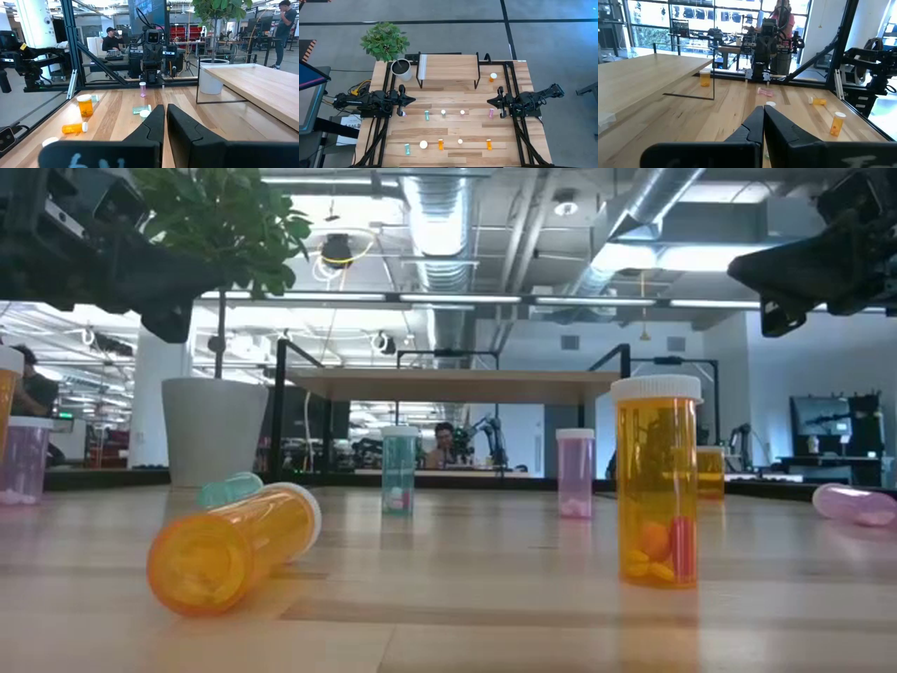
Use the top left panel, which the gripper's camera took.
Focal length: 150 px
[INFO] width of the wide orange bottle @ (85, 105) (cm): 4
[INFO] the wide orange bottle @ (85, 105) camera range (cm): 49
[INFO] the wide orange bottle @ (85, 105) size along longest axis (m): 0.07
